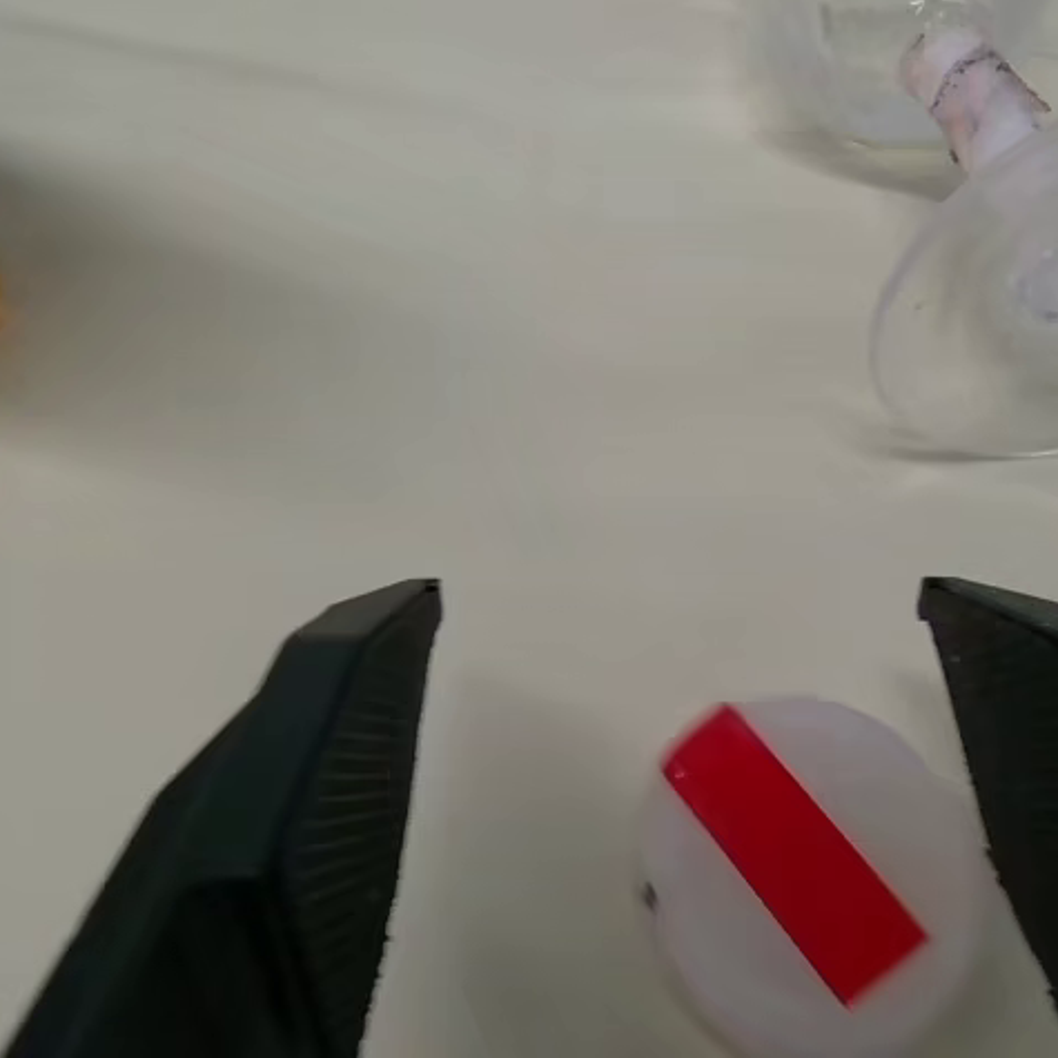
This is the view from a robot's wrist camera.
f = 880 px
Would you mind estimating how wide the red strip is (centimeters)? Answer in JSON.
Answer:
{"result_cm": 1.2}
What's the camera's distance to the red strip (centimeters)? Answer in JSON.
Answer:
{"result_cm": 10.3}
